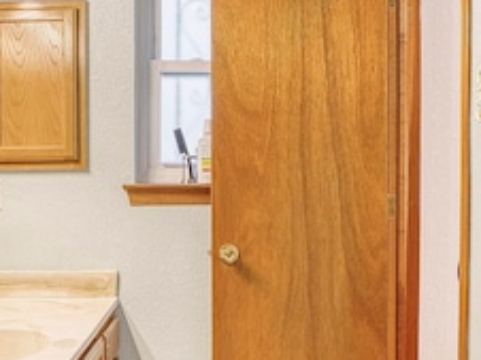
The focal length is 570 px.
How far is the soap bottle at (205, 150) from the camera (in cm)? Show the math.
Edge pixels: (206, 118), (207, 183)
Actual size ~ 25.4 cm
Apparent size = sqrt((207 - 206)**2 + (183 - 118)**2) = 65 px
Depth = focal length * actual size / apparent size = 570 * 25.4 / 65 = 222.7 cm
